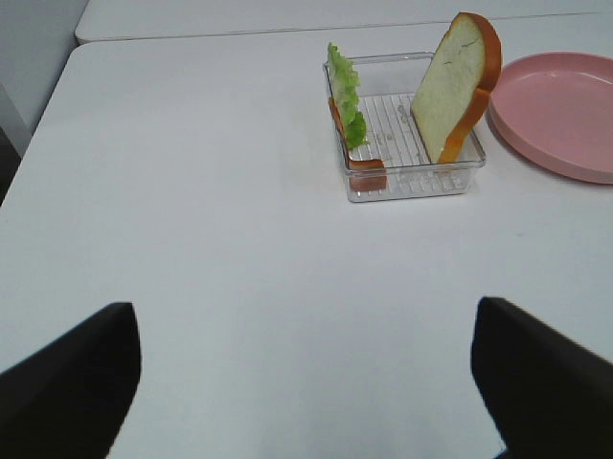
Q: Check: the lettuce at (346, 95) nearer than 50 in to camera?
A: yes
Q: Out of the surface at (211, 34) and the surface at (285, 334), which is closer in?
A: the surface at (285, 334)
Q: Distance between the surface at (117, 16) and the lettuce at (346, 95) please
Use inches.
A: around 17 in
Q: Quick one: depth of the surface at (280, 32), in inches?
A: around 27 in
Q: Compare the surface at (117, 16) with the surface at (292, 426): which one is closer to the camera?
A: the surface at (292, 426)
